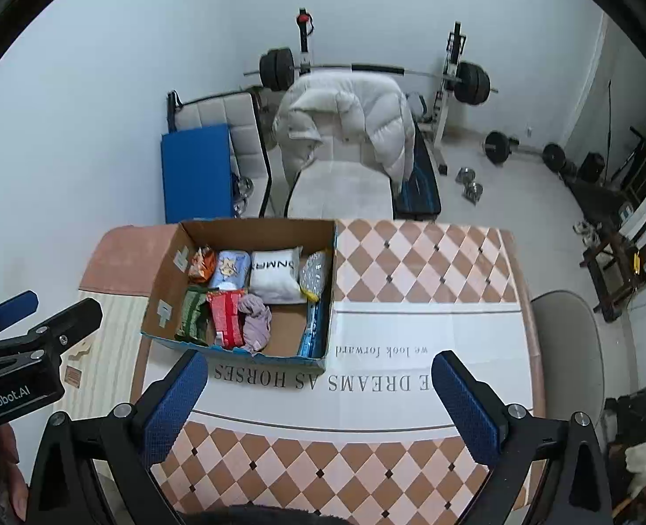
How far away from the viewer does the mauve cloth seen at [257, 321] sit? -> ~45.9 cm
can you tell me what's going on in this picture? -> an open cardboard box with colourful packets and a bundled cloth sits on a checkered table between black gripper arms, with a chair and weightlifting gear in the room behind.
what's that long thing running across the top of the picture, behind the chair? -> it's a barbell with black weight plates, resting on a rack.
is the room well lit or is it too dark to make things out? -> it's well lit, and things are easy to make out.
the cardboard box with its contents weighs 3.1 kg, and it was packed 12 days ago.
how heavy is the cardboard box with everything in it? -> it weighs 3.1 kg with its contents.
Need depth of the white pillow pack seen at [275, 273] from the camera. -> ~49.2 cm
